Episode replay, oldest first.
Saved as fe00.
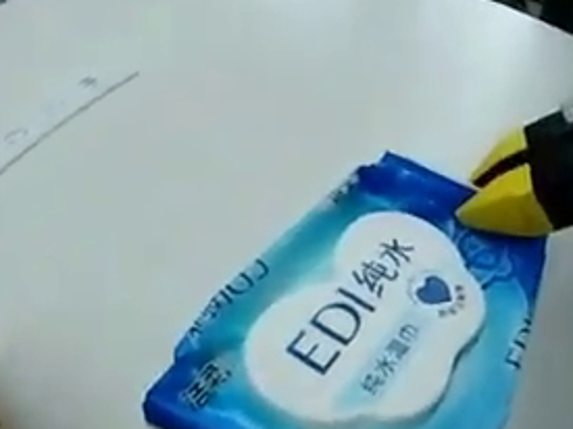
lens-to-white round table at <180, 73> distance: 36.2 centimeters
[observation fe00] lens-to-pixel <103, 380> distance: 18.1 centimeters
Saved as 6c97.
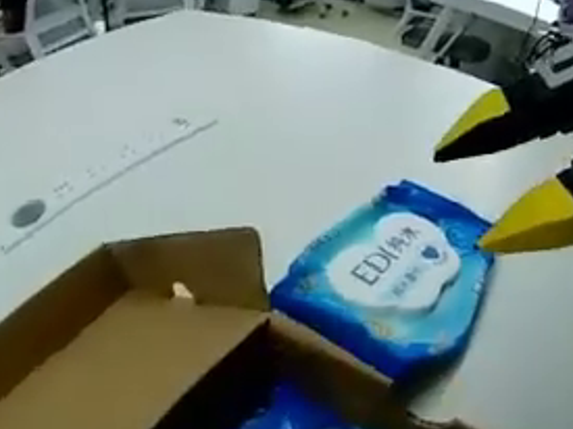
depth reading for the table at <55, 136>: 51.9 centimeters
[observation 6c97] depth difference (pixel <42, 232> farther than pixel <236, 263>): 16.8 centimeters
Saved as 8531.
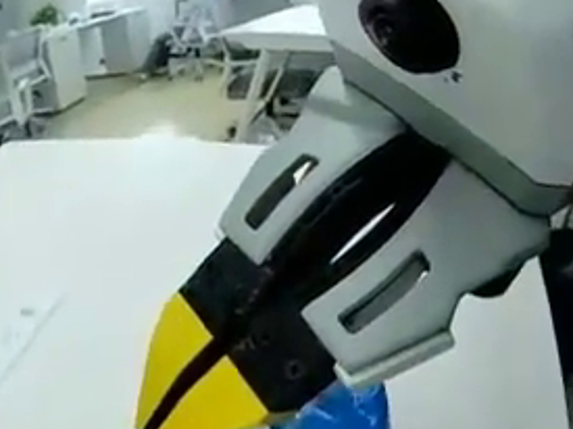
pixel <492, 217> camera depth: 9.7 centimeters
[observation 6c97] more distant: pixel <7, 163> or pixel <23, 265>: pixel <7, 163>
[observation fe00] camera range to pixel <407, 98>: 33.0 centimeters
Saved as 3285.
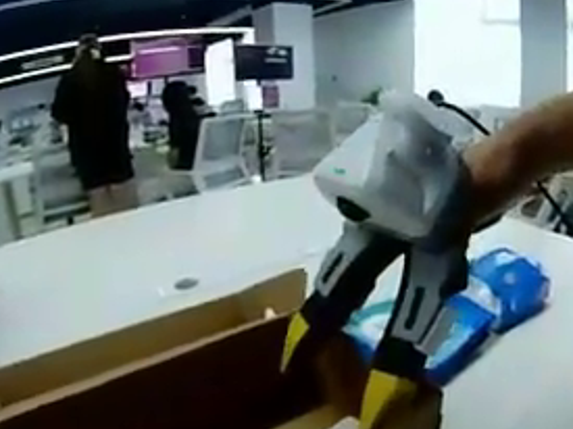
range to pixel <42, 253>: 88.7 centimeters
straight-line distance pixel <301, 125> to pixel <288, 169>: 38.0 centimeters
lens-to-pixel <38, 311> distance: 59.7 centimeters
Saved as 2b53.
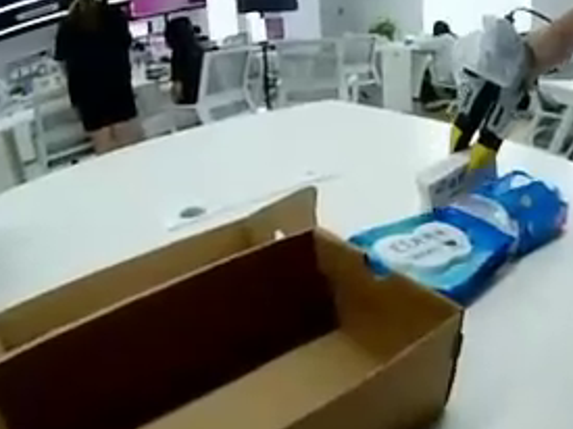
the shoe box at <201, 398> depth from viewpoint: 31.0 centimeters
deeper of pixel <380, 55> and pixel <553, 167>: pixel <380, 55>
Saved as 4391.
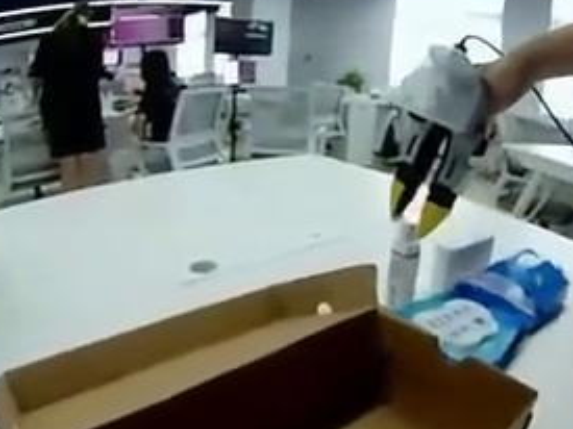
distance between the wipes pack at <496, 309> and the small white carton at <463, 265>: 11.2 centimeters
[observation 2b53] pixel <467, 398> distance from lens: 28.4 centimeters
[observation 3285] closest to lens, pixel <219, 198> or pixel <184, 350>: pixel <184, 350>
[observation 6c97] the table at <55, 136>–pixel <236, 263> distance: 44.4 centimeters
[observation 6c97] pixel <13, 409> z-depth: 20.5 centimeters
